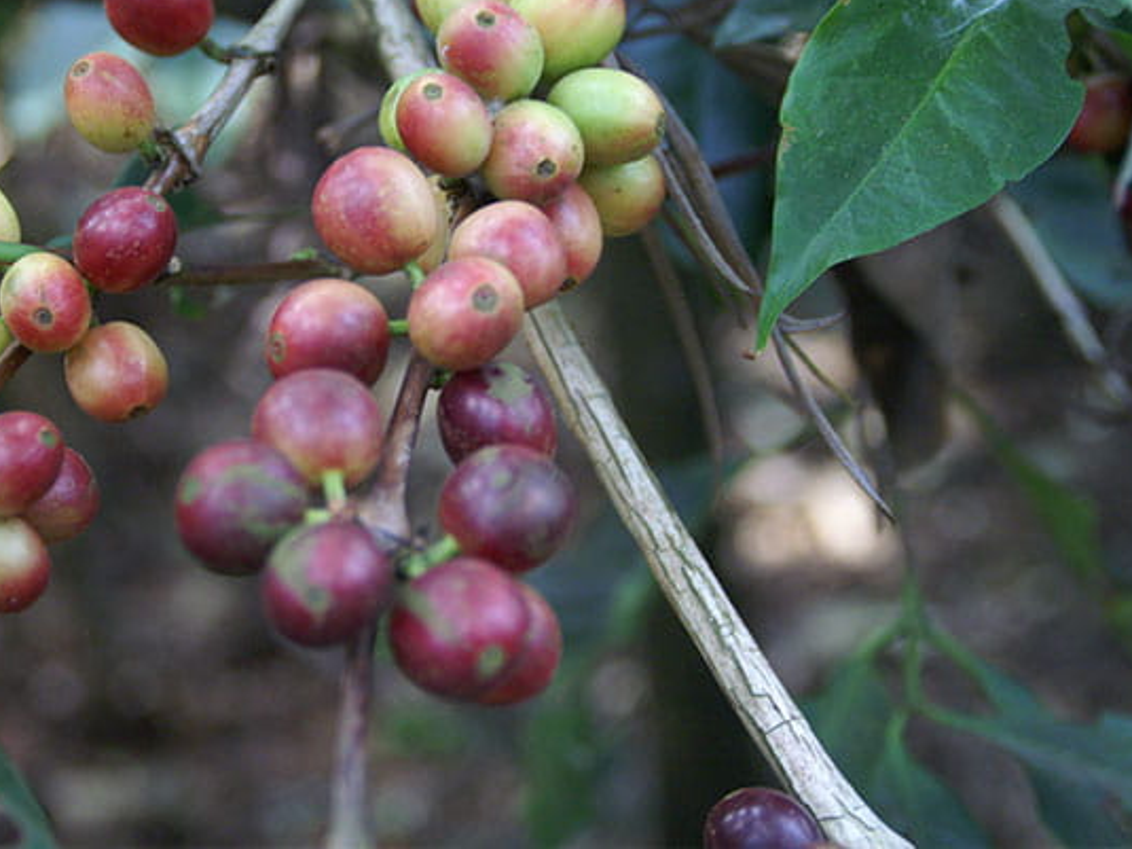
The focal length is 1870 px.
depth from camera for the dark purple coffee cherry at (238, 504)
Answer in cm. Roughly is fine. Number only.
19
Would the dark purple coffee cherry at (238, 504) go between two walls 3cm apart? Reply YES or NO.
YES
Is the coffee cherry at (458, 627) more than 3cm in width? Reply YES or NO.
NO
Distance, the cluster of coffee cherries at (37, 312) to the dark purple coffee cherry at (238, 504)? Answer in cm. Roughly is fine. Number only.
5
